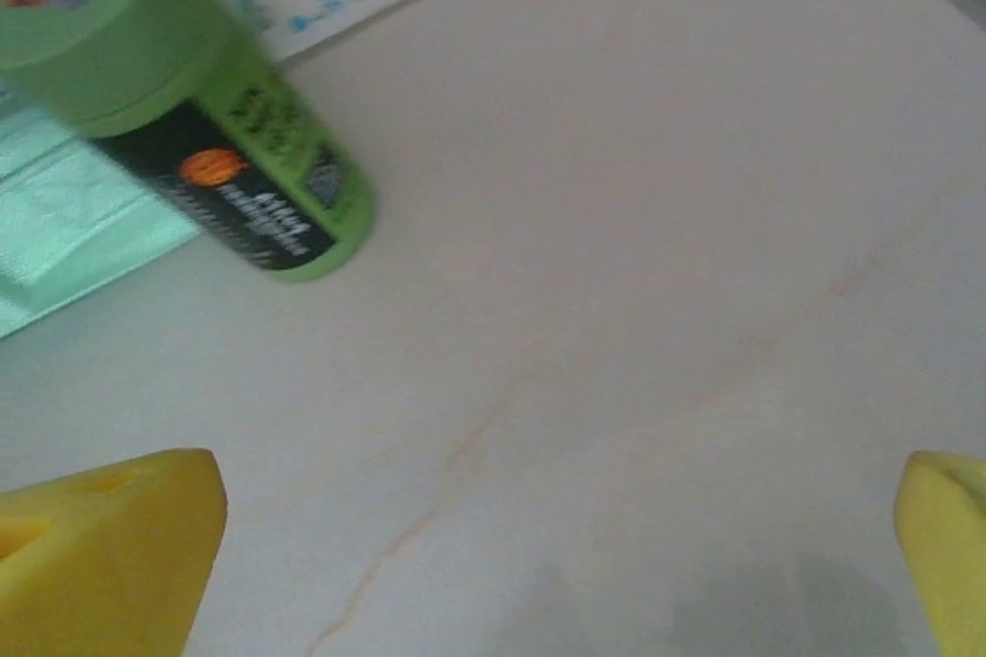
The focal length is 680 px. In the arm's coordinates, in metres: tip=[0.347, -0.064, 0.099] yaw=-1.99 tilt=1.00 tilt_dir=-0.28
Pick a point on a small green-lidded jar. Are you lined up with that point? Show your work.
Small green-lidded jar: pixel (116, 38)
Going straight down, the gripper lands at: (631, 546)
Gap right in the image ≈ -0.093 m
Gap up in the image ≈ 0.091 m
Image right, in the arm's axes = (cos(yaw), sin(yaw)) = (cos(-1.99), sin(-1.99)) = (-0.407, -0.913)
Image up, in the arm's axes = (-sin(yaw), cos(yaw)) = (0.913, -0.407)
Move = gap right × image right + gap up × image up = -0.093 × (-0.407, -0.913) + 0.091 × (0.913, -0.407) = (0.121, 0.048) m
Target = tip + move = (0.347, -0.064) + (0.121, 0.048) = (0.468, -0.016) m
Length of the move = √(0.121² + 0.048²) = 0.130 m
Lined up (within 0.02 m)? 0.130 ≥ 0.02, so no
